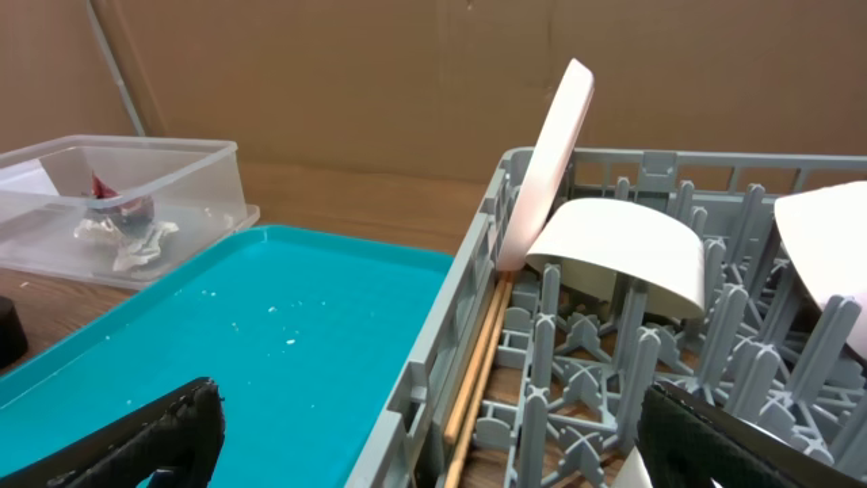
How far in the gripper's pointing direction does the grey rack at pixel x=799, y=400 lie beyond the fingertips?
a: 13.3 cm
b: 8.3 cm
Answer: a
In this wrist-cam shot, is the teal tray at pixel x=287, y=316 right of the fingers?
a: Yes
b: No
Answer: b
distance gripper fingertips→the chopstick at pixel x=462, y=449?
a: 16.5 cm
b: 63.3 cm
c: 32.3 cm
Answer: a
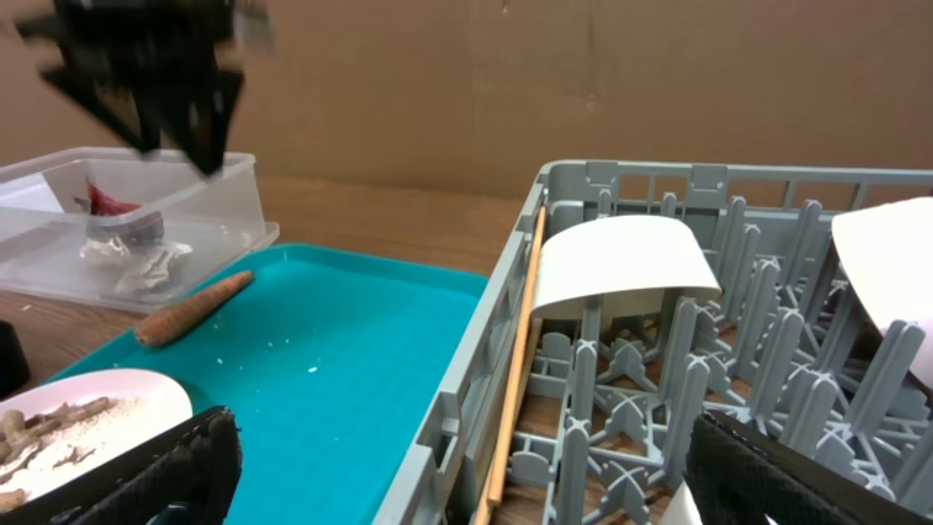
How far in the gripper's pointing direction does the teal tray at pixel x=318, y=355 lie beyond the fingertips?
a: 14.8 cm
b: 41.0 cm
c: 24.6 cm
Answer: c
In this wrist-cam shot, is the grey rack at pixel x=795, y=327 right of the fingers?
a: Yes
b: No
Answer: a
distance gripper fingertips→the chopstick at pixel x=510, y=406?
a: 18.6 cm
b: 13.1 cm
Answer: a
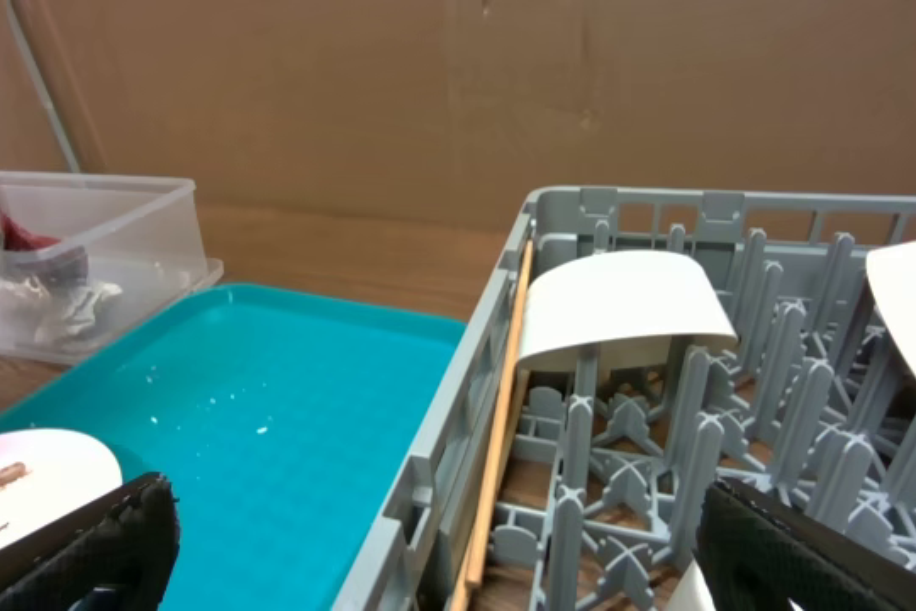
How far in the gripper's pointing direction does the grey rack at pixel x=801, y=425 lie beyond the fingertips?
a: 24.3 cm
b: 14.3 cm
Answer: b
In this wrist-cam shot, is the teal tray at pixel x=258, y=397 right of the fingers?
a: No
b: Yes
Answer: a
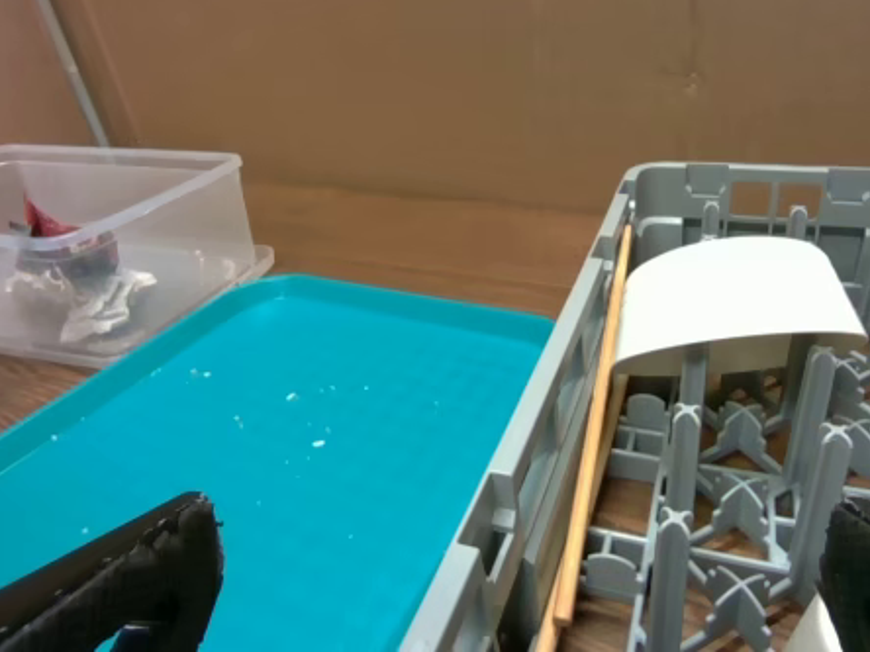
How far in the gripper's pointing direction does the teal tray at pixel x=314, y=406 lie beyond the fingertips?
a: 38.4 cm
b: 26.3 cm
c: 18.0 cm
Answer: b
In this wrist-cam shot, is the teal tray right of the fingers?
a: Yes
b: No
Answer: b
